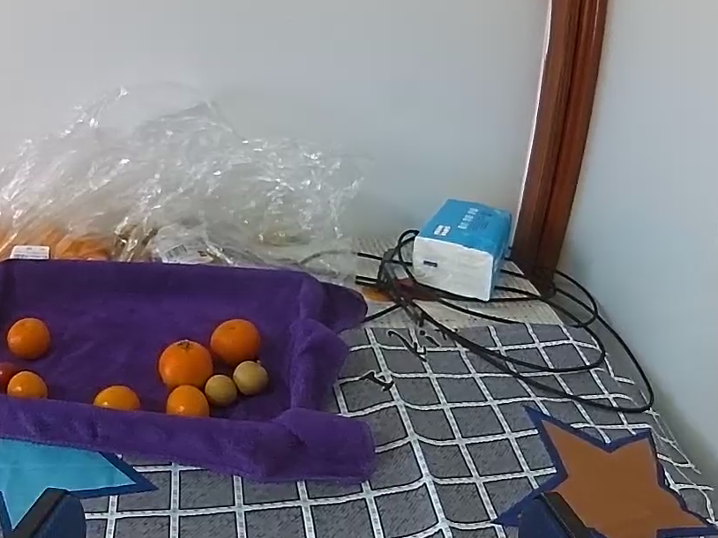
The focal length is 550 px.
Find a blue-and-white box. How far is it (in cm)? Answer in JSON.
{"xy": [460, 250], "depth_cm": 54.1}
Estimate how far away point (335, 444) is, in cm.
35.3
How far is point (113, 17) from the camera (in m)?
0.503
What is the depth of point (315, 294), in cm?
49.3
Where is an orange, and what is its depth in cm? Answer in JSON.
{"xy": [186, 361], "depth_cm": 40.8}
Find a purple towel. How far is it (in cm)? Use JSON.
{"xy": [113, 317], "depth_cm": 49.9}
